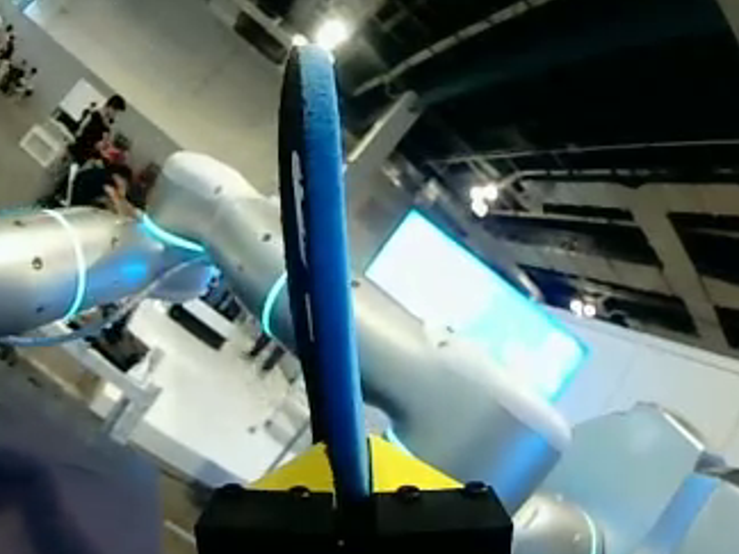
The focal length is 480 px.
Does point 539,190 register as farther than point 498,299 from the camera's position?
Yes

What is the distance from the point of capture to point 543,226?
25.158 ft

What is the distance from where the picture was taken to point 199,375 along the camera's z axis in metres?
3.757

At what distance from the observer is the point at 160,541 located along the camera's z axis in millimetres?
701

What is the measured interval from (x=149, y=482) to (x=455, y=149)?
7416 millimetres

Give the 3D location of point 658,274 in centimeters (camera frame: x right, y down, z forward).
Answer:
(445.4, 1.3, 650.9)

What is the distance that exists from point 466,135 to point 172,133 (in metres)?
4.730

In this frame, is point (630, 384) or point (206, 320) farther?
point (206, 320)

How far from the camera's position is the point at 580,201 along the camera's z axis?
6.564 meters

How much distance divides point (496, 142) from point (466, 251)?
546.3cm

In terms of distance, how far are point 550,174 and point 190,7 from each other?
672.8cm

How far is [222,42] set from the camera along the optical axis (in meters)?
7.464

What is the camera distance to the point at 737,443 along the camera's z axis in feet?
5.708

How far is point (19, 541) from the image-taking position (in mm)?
441

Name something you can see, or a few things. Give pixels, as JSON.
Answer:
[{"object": "insole", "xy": [320, 265]}]

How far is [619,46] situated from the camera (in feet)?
14.035

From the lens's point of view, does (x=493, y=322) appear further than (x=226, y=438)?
No

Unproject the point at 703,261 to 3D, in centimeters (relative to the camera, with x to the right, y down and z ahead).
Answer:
(470.3, -16.5, 561.6)
